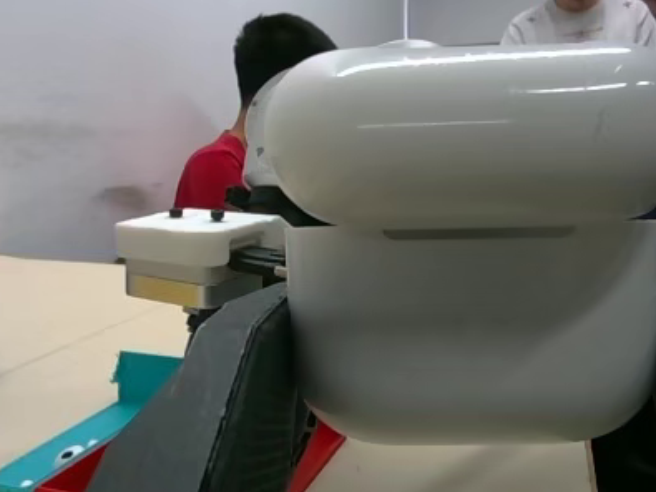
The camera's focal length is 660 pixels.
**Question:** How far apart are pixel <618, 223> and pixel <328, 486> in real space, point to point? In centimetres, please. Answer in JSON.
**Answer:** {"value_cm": 26.7}

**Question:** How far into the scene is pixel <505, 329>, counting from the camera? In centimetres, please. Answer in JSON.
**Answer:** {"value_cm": 8.1}

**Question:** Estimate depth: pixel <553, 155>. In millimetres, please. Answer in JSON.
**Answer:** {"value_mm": 68}

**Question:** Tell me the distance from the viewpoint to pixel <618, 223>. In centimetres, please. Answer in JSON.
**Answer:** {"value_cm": 7.7}

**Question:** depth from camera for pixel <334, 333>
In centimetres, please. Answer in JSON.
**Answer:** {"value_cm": 8.5}

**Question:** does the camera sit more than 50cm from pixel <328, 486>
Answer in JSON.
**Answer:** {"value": false}

